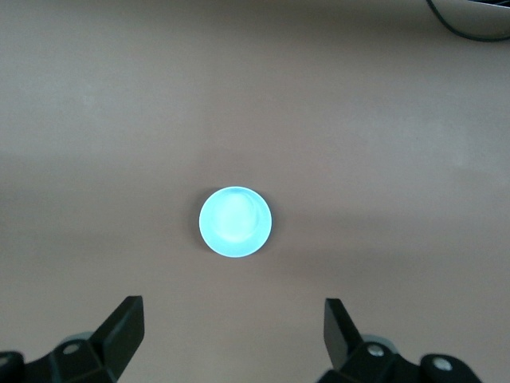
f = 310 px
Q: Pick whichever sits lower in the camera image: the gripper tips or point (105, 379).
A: point (105, 379)
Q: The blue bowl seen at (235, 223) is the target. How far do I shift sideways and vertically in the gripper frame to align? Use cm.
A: left: 2.4 centimetres / down: 3.9 centimetres
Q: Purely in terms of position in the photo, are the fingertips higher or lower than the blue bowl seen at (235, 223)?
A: lower
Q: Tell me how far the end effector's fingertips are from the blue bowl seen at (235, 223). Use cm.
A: 39.1 centimetres
